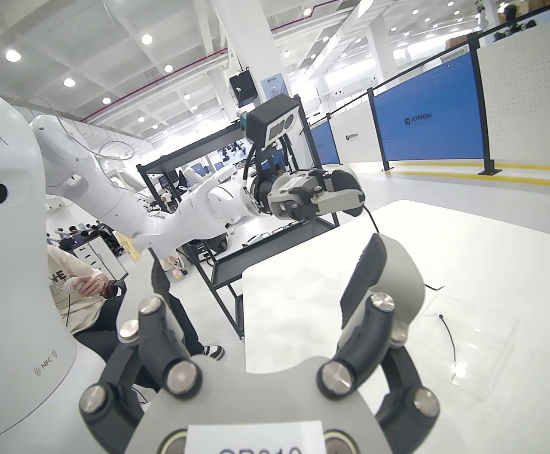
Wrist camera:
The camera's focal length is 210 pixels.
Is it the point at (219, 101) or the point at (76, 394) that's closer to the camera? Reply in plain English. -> The point at (76, 394), by the look of it.
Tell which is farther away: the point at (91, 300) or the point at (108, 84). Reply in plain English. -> I think the point at (108, 84).
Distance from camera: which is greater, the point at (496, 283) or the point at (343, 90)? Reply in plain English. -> The point at (343, 90) lies farther out.
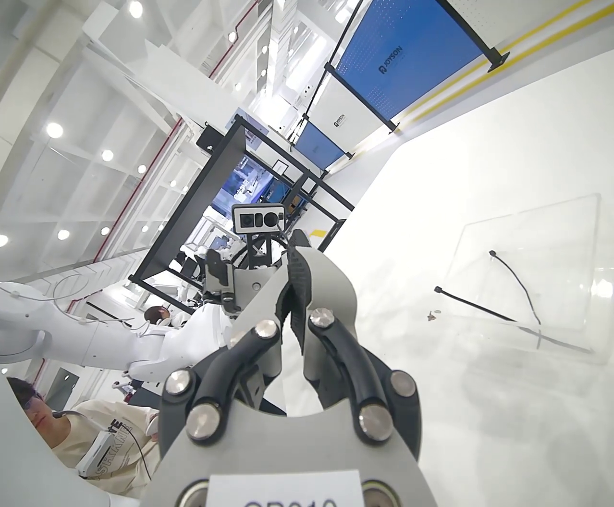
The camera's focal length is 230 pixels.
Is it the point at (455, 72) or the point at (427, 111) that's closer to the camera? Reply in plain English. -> The point at (455, 72), by the look of it.
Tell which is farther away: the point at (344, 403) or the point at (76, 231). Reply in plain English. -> I think the point at (76, 231).
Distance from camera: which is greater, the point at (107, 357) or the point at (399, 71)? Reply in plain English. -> The point at (399, 71) lies farther out.
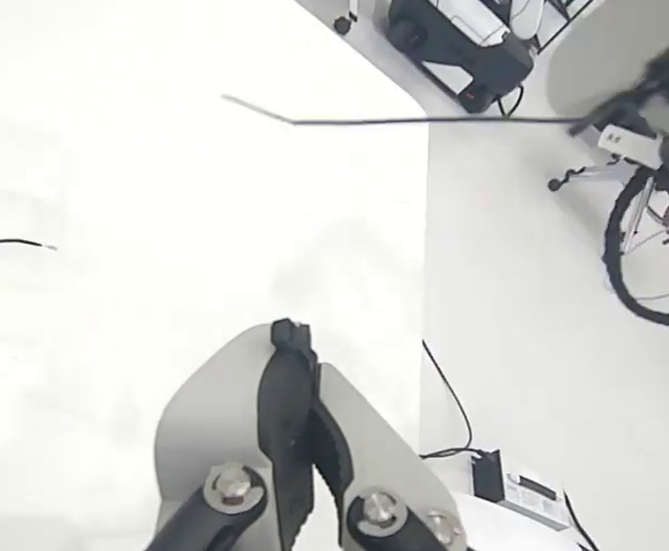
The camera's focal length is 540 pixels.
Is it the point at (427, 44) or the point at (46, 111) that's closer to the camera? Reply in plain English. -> The point at (46, 111), by the look of it.
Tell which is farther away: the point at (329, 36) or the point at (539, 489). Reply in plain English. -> I think the point at (539, 489).
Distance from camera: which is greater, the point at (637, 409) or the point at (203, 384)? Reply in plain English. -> The point at (637, 409) lies farther out.
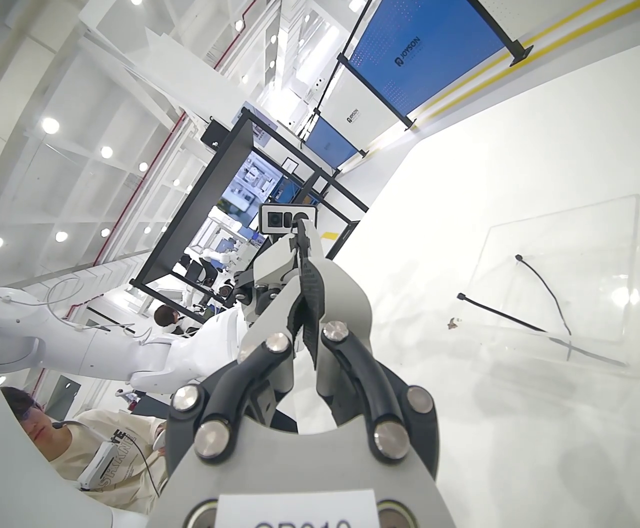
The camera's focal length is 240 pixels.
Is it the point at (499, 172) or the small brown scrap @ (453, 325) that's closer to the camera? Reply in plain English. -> The small brown scrap @ (453, 325), by the look of it.
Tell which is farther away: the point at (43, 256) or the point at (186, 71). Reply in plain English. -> I think the point at (43, 256).
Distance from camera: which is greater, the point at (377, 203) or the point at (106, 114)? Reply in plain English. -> The point at (106, 114) lies farther out.
